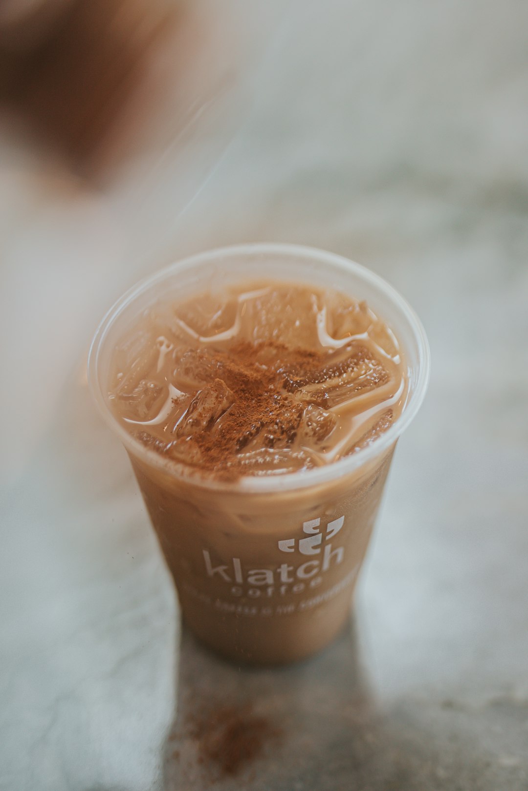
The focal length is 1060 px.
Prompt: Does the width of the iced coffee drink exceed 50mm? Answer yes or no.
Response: yes

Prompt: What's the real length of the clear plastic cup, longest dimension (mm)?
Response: Around 126mm, longest side.

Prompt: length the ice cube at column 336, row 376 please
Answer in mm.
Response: Around 30mm, longest side.

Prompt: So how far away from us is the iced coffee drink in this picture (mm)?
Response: 300mm.

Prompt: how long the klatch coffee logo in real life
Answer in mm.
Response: 40mm, roughly.

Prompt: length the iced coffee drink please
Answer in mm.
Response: Around 122mm long.

